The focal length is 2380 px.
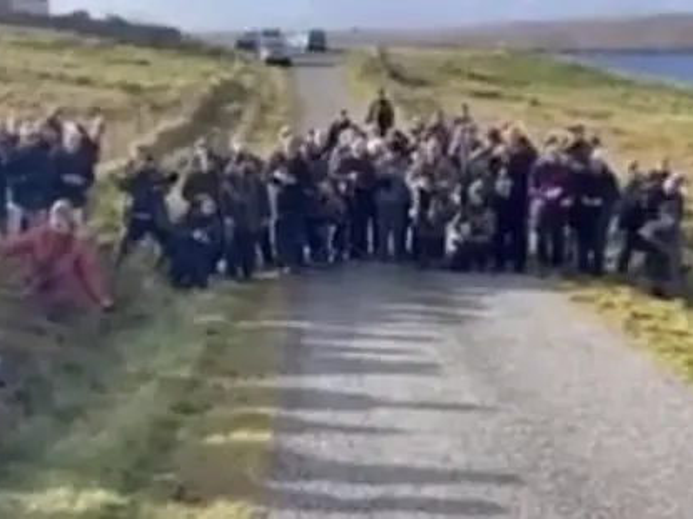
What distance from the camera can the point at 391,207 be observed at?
2276 centimetres

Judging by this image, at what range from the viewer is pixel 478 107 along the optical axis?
57691mm

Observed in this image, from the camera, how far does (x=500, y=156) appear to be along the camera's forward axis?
22796 millimetres

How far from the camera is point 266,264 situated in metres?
22.6

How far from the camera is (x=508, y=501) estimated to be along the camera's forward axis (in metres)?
12.3

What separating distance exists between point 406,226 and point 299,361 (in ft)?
21.1

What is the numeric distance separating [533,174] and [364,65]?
51138 millimetres

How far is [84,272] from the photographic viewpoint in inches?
691

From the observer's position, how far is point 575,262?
23.3 meters

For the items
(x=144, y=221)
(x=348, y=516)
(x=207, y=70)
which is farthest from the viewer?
(x=207, y=70)

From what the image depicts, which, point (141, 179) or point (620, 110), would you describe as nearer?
point (141, 179)

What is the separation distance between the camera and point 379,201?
22.6 meters

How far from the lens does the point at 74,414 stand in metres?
15.0

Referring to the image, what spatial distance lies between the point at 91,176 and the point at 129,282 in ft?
5.97

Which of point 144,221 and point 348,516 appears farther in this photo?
point 144,221

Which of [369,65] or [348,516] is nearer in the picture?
[348,516]

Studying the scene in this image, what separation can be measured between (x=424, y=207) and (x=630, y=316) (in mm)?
3356

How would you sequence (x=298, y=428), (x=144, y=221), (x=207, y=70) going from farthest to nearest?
(x=207, y=70) → (x=144, y=221) → (x=298, y=428)

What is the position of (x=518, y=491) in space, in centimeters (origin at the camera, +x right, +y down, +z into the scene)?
(91, 122, 1255)

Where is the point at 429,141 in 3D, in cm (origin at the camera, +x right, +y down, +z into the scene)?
(84, -119, 2383)

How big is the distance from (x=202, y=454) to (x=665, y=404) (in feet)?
12.0

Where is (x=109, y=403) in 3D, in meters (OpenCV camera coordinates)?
(-1.53, 0.93, 15.35)

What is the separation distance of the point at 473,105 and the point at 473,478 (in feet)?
151
